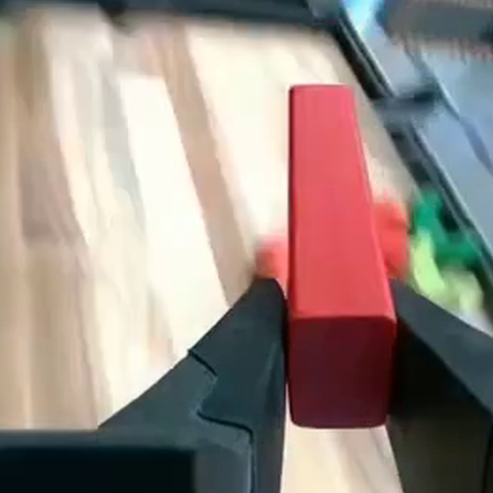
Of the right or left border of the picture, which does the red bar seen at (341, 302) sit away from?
left

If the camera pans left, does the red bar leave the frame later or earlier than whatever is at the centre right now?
earlier

